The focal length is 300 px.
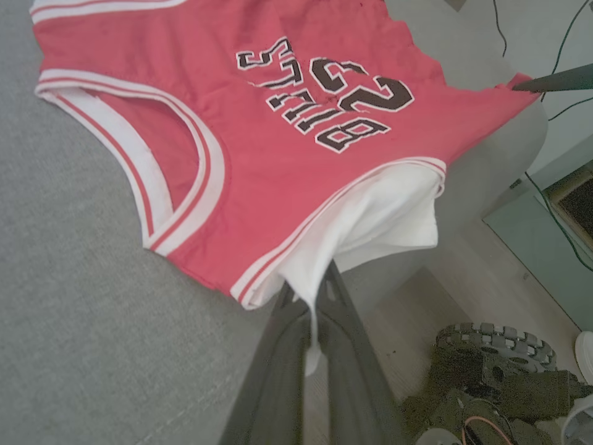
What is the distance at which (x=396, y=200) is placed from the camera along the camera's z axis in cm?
13.9

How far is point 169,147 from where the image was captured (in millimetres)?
232

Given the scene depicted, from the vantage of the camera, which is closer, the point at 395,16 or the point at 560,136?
the point at 395,16

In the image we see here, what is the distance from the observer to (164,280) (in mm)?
199

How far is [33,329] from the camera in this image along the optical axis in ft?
0.542

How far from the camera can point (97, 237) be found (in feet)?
0.633

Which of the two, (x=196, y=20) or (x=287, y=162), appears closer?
(x=287, y=162)

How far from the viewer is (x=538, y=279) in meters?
0.870

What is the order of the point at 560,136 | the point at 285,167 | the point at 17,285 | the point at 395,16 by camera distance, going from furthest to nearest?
the point at 560,136 > the point at 395,16 > the point at 285,167 > the point at 17,285

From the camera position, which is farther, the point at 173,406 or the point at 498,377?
the point at 498,377

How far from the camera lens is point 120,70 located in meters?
0.249

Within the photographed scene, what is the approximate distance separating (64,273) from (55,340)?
1.49 inches

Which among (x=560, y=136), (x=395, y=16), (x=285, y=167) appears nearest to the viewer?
(x=285, y=167)

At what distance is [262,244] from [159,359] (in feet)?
0.312

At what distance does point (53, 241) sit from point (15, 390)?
3.24 inches

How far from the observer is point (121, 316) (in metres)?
0.183

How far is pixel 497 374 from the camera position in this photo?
487 mm

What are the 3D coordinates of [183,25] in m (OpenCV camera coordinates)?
(-0.106, -0.185, 0.291)

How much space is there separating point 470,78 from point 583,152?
0.497 meters

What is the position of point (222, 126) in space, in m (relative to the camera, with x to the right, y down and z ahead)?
(-0.060, -0.079, 0.255)

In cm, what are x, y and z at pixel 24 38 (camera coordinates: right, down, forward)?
(-21.4, -14.5, 24.0)

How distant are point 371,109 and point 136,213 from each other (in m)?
0.239

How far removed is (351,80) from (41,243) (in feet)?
0.999
